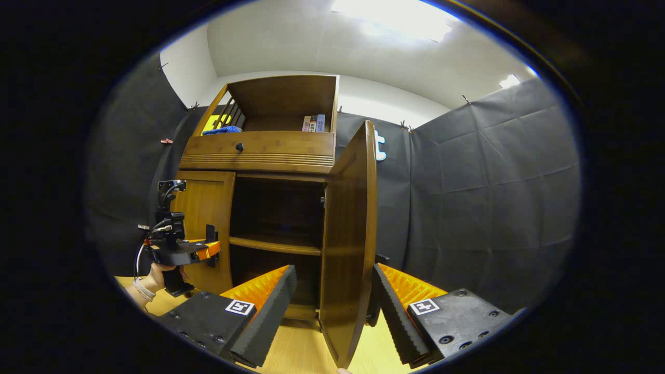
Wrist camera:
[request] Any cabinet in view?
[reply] yes
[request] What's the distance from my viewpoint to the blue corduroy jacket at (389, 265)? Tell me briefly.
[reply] I can't tell, because I don't see any blue corduroy jacket.
